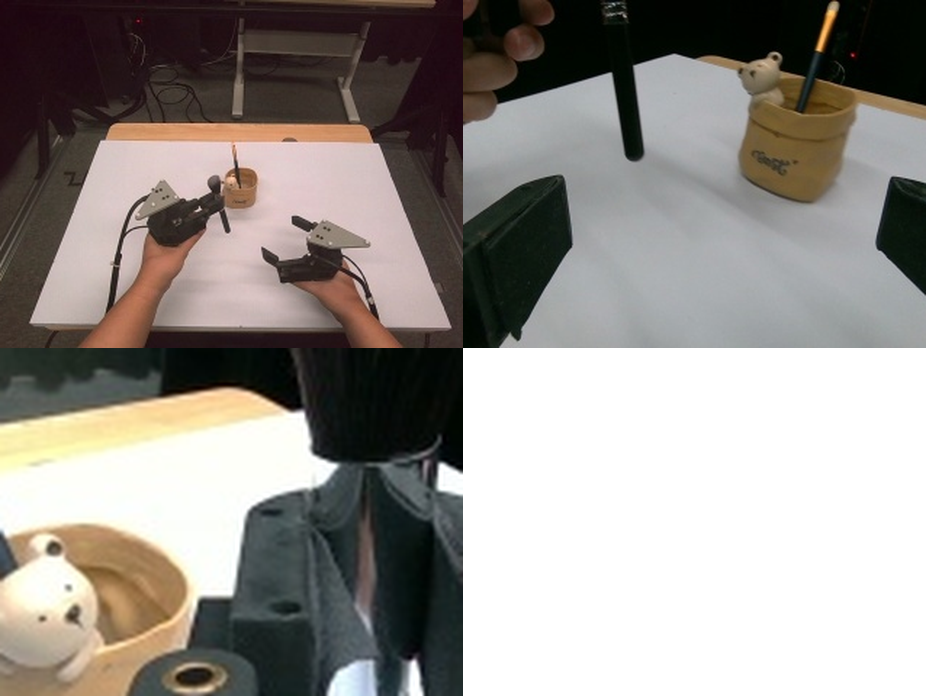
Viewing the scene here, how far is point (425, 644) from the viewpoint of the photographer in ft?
0.315

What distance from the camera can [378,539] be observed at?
0.091 m

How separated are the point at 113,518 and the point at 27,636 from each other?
242mm

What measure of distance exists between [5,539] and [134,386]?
236.2cm

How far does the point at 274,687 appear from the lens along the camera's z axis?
7.8 centimetres

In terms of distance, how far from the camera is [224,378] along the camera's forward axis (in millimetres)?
1539

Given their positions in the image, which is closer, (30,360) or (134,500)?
(134,500)

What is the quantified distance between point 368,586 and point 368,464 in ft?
0.048

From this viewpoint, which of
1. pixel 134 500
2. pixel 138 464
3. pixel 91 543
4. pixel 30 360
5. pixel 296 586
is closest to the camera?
pixel 296 586

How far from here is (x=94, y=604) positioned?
0.672 ft

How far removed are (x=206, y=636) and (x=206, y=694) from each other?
19mm

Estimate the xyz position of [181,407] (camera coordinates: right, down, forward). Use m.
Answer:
(-0.040, -0.094, 0.644)

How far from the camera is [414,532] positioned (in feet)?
0.300

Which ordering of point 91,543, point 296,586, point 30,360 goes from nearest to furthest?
point 296,586
point 91,543
point 30,360

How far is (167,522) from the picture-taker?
1.434 feet

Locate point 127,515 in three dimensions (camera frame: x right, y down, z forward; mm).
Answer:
(-57, -4, 437)

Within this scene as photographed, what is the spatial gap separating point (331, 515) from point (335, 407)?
0.013 m

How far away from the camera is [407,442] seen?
0.089 metres

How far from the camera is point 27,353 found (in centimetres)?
217.0

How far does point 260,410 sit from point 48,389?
1762 mm

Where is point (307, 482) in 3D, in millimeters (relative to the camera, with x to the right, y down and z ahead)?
(51, -26, 513)

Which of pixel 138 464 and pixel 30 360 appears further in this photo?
pixel 30 360

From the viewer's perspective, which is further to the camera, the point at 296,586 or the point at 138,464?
the point at 138,464
